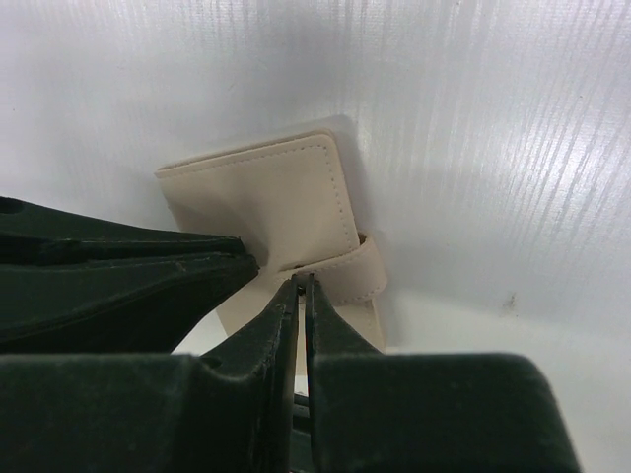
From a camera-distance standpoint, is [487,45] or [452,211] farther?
[452,211]

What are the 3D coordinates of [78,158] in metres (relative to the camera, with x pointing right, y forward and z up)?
(-0.112, 0.178, 0.037)

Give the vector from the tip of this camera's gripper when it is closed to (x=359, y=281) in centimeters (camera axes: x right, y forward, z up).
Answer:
(2.2, 0.2, 0.3)

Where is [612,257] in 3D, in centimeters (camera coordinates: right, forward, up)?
(10.0, 12.9, -0.6)

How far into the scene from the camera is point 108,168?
176 mm

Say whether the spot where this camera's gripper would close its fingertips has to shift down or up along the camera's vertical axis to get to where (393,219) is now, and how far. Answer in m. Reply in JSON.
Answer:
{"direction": "up", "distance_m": 0.027}

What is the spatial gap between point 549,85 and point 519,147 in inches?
0.76

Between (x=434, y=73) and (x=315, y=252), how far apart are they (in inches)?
2.90

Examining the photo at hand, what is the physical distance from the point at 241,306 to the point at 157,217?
0.06 metres

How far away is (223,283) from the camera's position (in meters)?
0.14

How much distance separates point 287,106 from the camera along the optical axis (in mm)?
139

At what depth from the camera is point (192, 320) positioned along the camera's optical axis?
0.14m

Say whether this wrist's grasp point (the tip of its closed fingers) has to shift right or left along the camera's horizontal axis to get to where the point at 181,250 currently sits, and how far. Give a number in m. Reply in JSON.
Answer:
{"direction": "left", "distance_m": 0.041}

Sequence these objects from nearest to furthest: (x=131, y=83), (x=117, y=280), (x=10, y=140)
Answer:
(x=117, y=280), (x=131, y=83), (x=10, y=140)

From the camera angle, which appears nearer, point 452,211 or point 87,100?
point 452,211

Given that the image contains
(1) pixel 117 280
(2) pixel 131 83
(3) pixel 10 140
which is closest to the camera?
(1) pixel 117 280

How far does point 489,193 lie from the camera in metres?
0.13

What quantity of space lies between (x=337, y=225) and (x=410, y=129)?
4.1cm

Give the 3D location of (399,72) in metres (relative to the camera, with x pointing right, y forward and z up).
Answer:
(0.026, 0.123, 0.053)

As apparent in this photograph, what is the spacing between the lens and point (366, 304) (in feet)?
0.53

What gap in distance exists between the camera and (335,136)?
0.14 metres

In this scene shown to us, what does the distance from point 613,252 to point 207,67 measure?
156 mm

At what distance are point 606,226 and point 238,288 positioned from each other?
0.13 metres

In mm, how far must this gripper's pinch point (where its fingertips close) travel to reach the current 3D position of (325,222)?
28

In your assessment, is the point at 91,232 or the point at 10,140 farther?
the point at 10,140

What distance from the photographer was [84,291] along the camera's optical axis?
0.10 metres

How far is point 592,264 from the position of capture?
13.2 centimetres
